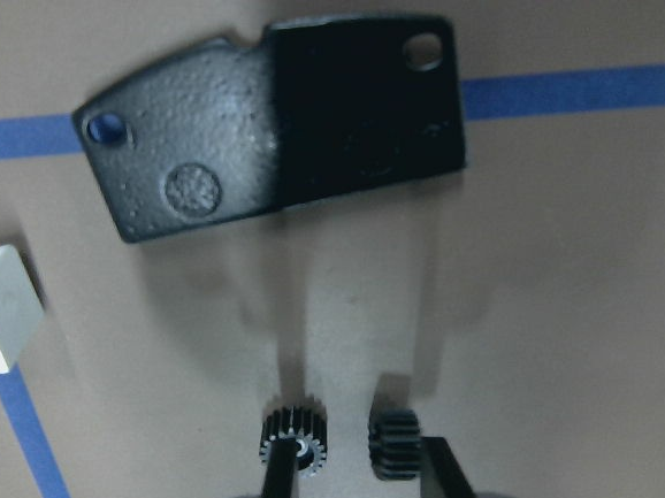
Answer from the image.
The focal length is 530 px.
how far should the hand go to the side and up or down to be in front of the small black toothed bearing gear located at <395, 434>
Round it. right: 0.01 meters, up: 0.01 meters
